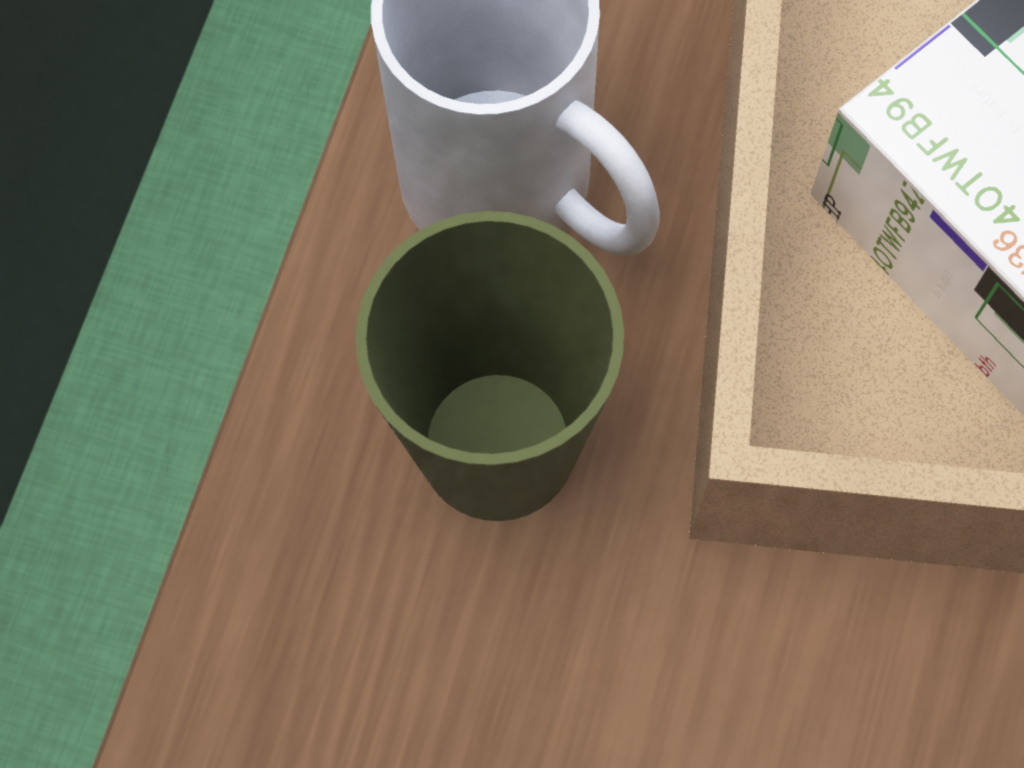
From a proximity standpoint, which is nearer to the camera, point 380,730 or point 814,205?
point 380,730

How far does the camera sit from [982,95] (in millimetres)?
582

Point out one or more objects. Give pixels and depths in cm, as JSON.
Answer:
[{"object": "cup", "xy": [491, 357], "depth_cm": 61.2}]

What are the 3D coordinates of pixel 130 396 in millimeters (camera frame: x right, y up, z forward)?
(-279, -9, 1377)

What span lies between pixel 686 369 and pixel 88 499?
81.5cm

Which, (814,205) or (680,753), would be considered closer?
(680,753)

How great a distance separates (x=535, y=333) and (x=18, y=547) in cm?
84.6

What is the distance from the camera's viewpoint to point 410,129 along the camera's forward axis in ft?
1.85

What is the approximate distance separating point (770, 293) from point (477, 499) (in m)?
0.13

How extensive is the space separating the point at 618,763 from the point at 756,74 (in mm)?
218

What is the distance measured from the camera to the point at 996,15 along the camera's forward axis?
591 millimetres

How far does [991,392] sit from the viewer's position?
0.62 meters

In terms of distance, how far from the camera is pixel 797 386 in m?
0.62

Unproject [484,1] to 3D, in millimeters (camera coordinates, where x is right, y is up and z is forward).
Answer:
(-9, 121, 598)

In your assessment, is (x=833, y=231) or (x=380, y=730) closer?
(x=380, y=730)

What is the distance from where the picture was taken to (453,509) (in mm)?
615

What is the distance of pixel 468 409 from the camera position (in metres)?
0.62

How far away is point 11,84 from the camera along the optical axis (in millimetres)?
1146
